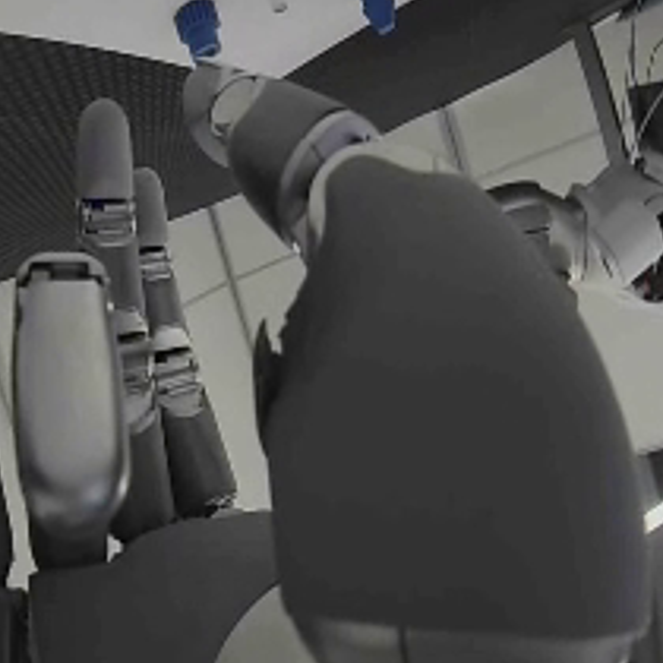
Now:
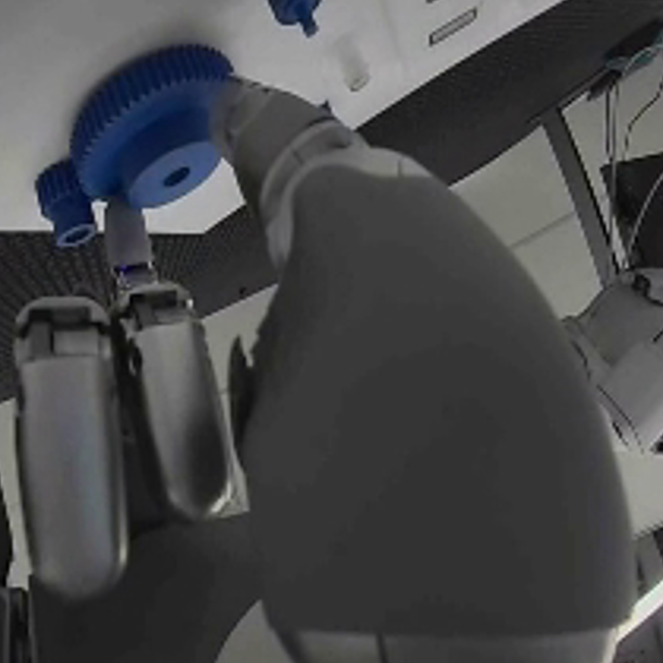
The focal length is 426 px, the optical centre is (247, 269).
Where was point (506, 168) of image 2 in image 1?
[540, 76]
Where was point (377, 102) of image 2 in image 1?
out of view
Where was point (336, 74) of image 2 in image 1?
out of view
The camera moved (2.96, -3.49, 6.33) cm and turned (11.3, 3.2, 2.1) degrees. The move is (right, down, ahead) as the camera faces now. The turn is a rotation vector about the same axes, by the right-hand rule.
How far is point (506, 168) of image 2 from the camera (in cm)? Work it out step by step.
Same point in image 1: (540, 76)
Lens distortion: too large to triangulate
Estimated depth ~ 114.9 cm
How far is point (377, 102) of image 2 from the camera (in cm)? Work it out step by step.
Same point in image 1: out of view, so can't triangulate
Estimated depth ~ 23.5 cm
